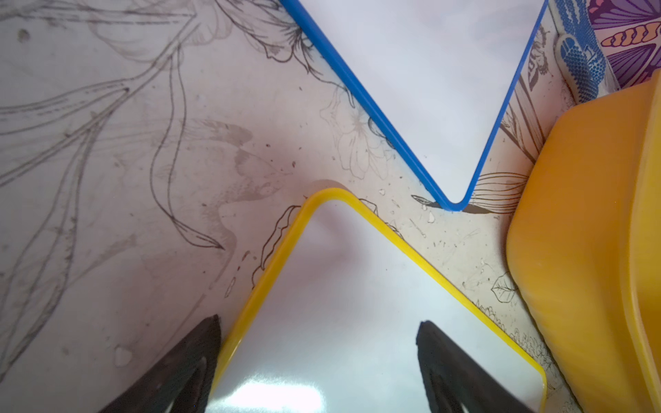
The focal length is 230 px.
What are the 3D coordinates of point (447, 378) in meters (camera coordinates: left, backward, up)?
(-0.041, -0.074, -0.053)

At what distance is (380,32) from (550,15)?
258mm

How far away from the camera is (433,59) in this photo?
154 millimetres

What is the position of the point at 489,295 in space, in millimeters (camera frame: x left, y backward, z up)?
(-131, -179, -68)

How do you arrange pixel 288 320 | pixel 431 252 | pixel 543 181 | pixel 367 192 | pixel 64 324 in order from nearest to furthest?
1. pixel 64 324
2. pixel 288 320
3. pixel 367 192
4. pixel 431 252
5. pixel 543 181

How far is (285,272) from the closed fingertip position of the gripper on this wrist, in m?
0.028

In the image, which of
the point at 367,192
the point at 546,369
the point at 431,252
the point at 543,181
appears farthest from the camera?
the point at 546,369

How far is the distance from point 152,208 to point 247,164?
1.49 inches

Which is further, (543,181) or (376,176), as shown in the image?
(543,181)

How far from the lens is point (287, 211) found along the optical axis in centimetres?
10.7

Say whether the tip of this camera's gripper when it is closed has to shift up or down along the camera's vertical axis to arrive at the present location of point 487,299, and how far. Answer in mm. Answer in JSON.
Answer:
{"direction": "down", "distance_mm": 20}

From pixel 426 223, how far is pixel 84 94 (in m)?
0.171

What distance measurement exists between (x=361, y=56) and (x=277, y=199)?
0.285 feet

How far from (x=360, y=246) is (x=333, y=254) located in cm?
1.7

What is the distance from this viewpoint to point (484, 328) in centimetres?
17.4

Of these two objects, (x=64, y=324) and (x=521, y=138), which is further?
(x=521, y=138)

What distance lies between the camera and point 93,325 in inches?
2.99

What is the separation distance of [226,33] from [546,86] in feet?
1.016

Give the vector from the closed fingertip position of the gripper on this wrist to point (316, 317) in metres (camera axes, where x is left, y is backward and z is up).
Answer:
(0.002, -0.017, -0.002)

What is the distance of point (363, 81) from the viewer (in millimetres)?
126

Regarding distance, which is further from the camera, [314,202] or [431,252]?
[431,252]

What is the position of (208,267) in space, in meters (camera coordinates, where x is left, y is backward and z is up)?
(0.044, -0.092, -0.024)

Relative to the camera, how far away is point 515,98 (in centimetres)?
20.6

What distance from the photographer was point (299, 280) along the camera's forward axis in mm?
109

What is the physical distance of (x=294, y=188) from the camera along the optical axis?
0.358 feet

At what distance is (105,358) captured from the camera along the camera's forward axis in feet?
0.252

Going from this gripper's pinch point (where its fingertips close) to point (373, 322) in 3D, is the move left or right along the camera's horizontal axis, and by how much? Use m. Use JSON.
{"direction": "right", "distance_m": 0.030}
